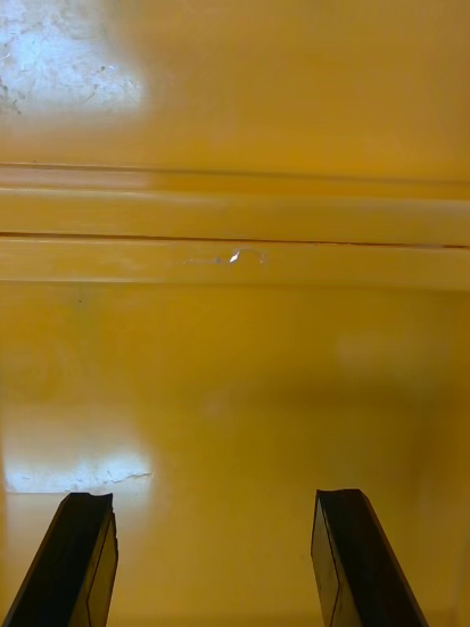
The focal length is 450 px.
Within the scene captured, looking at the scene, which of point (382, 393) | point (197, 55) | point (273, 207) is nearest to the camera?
point (273, 207)

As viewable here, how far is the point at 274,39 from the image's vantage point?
0.603 feet

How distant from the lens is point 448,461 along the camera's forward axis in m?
0.257

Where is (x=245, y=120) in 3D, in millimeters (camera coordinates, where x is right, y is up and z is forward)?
(4, 85, 193)

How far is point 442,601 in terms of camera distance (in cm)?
29.2

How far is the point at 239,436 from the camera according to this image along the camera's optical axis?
0.243 m

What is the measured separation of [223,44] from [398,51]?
75 mm

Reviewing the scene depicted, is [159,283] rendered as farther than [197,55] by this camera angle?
No

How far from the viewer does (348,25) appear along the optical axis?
0.604ft

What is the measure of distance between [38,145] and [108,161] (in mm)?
31

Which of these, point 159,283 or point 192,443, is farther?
point 192,443

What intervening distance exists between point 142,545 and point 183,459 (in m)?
0.064

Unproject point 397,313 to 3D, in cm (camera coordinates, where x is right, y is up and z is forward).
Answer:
(8.1, 0.0, 22.6)

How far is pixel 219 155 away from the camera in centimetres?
19.7

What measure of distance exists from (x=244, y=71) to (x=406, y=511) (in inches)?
9.92

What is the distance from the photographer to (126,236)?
14.3 centimetres

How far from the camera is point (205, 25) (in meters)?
0.180

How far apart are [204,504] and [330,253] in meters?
0.174

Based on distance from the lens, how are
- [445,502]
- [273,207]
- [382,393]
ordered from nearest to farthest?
[273,207]
[382,393]
[445,502]

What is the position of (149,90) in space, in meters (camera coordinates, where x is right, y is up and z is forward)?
(-0.037, 0.096, 0.187)

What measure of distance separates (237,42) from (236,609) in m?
0.314

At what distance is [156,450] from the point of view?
0.243 m

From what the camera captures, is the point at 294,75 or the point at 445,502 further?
the point at 445,502
